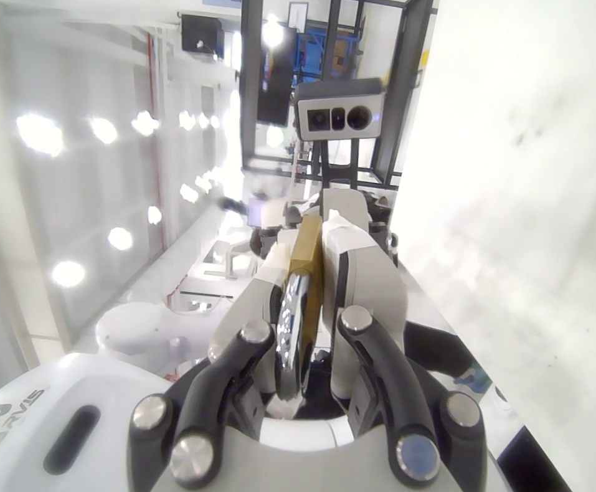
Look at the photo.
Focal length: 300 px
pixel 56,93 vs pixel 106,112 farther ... Pixel 106,112.
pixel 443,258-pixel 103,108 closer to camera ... Pixel 443,258.
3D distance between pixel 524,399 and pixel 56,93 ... 5.45 metres.
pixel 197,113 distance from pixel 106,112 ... 1.53 metres.
